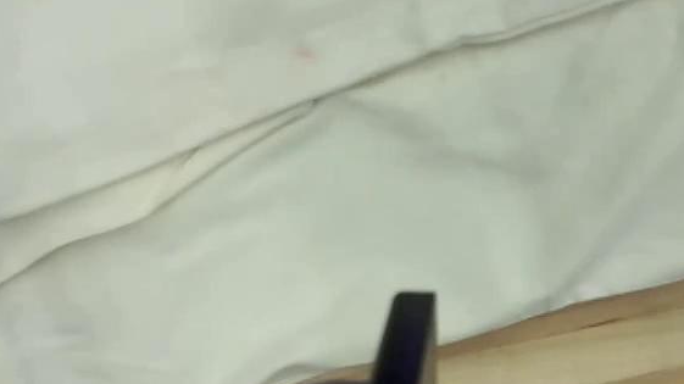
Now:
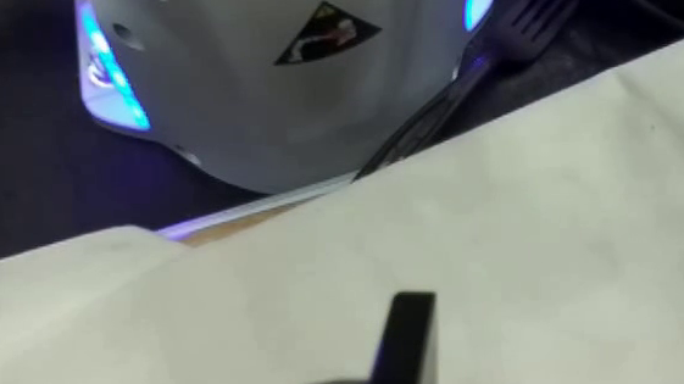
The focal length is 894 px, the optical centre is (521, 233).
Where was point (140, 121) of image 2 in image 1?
out of view
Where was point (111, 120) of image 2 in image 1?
out of view
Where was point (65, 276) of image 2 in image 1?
out of view
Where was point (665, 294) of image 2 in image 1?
out of view
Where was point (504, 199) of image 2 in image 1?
out of view
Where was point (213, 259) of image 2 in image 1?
out of view
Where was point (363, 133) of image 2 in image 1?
out of view
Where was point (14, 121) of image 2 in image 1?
out of view
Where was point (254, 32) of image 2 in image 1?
out of view
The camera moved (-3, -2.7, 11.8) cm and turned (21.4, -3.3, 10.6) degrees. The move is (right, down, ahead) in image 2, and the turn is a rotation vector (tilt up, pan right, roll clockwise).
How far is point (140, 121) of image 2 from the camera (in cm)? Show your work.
In image 1: out of view, so can't triangulate
Depth: about 36.6 cm
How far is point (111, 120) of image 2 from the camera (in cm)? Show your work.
In image 1: out of view, so can't triangulate
Depth: about 36.7 cm
